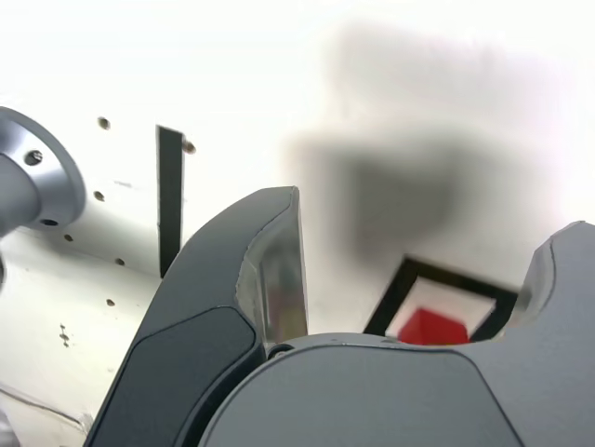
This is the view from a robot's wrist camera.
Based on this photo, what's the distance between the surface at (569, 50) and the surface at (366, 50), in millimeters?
98 mm
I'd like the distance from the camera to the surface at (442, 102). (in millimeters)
201 mm
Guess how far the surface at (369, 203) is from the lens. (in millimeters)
246 mm
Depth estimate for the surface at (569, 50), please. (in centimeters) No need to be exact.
18 cm
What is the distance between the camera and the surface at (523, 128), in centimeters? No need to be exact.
20 cm
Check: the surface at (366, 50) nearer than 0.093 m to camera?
no
